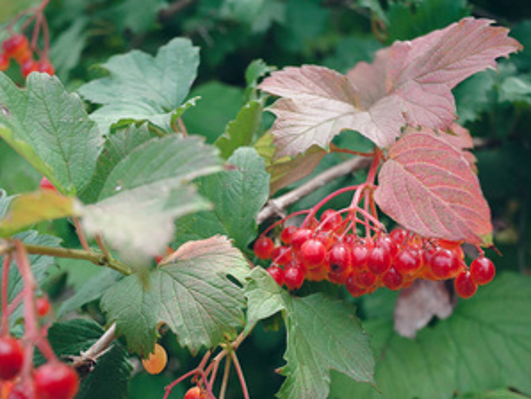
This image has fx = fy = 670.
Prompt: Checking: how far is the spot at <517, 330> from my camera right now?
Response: 29.3 cm

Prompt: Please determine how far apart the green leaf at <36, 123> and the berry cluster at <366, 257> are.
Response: 10.5 cm

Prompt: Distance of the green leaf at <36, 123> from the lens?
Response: 19.6 cm

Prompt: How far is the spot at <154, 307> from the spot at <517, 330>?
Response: 18.0 cm

